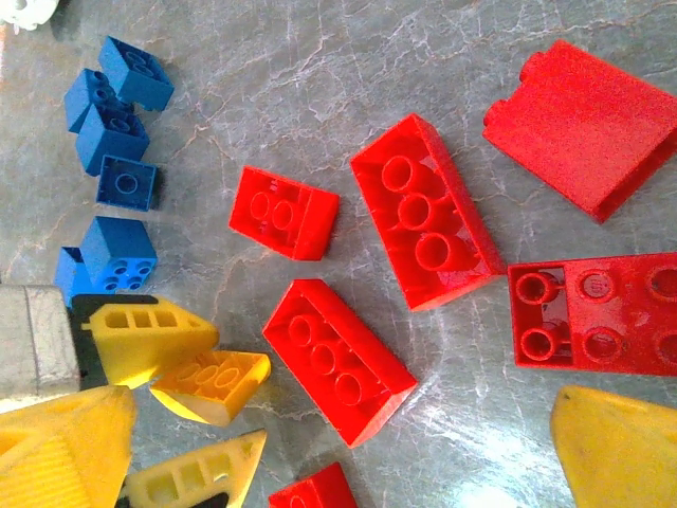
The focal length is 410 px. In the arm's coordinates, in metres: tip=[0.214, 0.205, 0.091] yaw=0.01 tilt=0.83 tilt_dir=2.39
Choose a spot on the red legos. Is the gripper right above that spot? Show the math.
Red legos: pixel (422, 212)
Spot straight below the gripper: (470, 358)
Error right in the picture ≈ -0.010 m
Error up in the picture ≈ 0.054 m
Picture right, in the arm's axes = (cos(yaw), sin(yaw)) = (cos(0.01), sin(0.01)) = (1.000, 0.010)
Picture up, in the arm's axes = (-sin(yaw), cos(yaw)) = (-0.010, 1.000)
Move = error right × picture right + error up × picture up = -0.010 × (1.000, 0.010) + 0.054 × (-0.010, 1.000) = (-0.011, 0.054) m
New position = tip + move = (0.214, 0.205) + (-0.011, 0.054) = (0.203, 0.259) m
Distance to move = √((-0.011)² + 0.054²) = 0.055 m
Lined up (within 0.02 m)? 0.055 ≥ 0.02, so no
